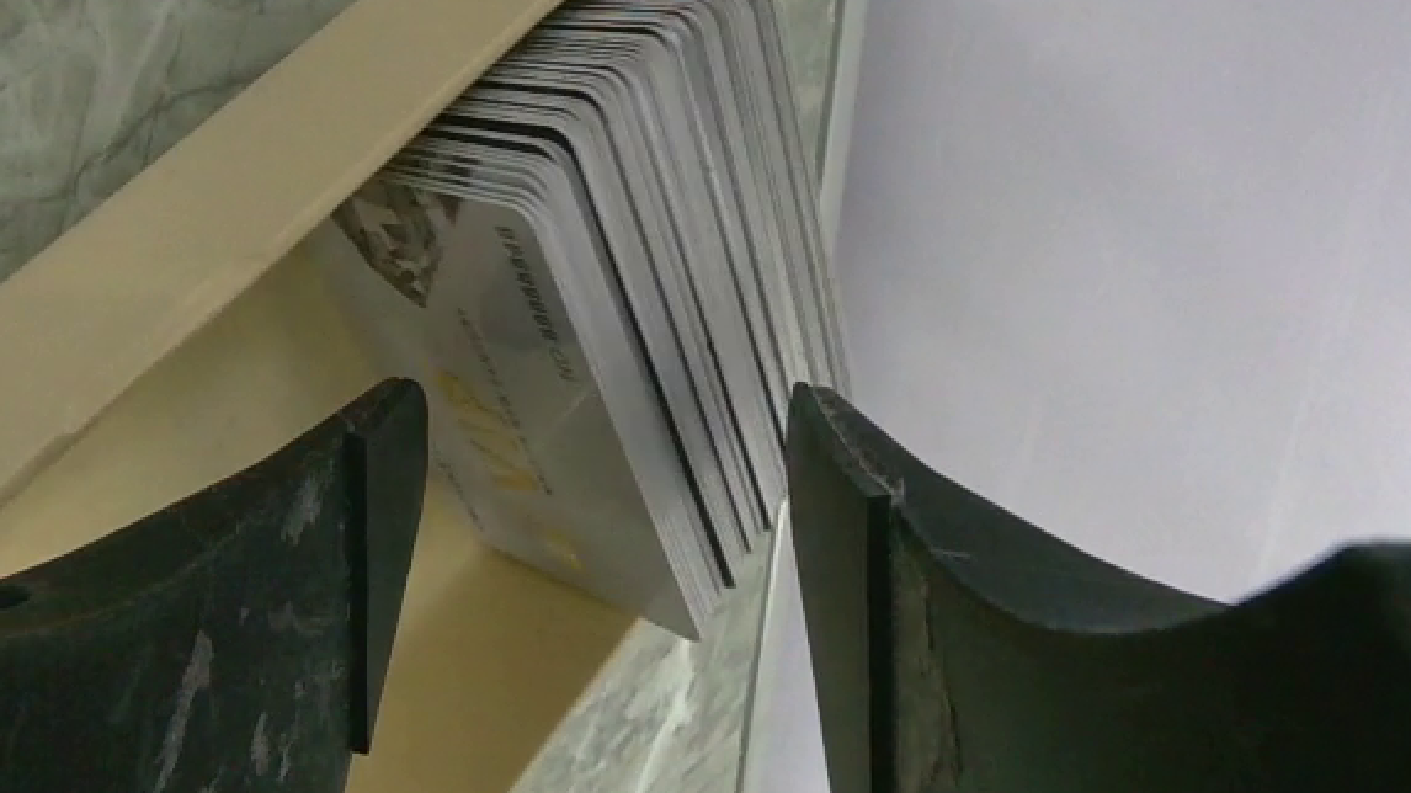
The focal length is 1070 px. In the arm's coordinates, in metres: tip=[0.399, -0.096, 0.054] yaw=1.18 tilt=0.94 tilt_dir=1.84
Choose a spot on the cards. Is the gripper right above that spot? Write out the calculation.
Cards: pixel (641, 257)
Going straight down, the gripper lands at: (603, 407)
Error right in the image ≈ 0.000 m
Error up in the image ≈ 0.023 m
Image right, in the arm's axes = (cos(yaw), sin(yaw)) = (cos(1.18), sin(1.18)) = (0.381, 0.925)
Image up, in the arm's axes = (-sin(yaw), cos(yaw)) = (-0.925, 0.381)
Move = error right × image right + error up × image up = 0.000 × (0.381, 0.925) + 0.023 × (-0.925, 0.381) = (-0.021, 0.009) m
Goal = tip + move = (0.399, -0.096) + (-0.021, 0.009) = (0.378, -0.087) m
Length of the move = √((-0.021)² + 0.009²) = 0.023 m
Lined up (within 0.02 m)? 0.023 ≥ 0.02, so no
